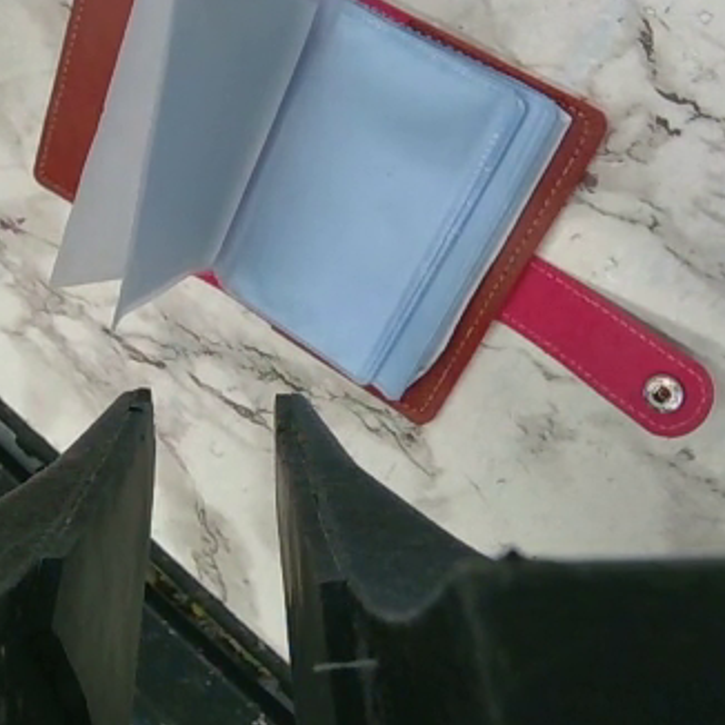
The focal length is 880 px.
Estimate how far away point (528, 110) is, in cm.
21.7
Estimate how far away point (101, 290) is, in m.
0.323
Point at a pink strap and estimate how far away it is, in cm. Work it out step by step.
Pixel: (579, 328)
Edge pixels: (514, 287), (705, 417)
Apparent span = sqrt((705 - 514)^2 + (417 - 287)^2) = 231 px
Real span ≈ 5.7 cm
Distance from the camera = focal length * real span / apparent span = 880 * 5.7 / 231 = 21.7 cm
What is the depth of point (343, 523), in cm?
8.8
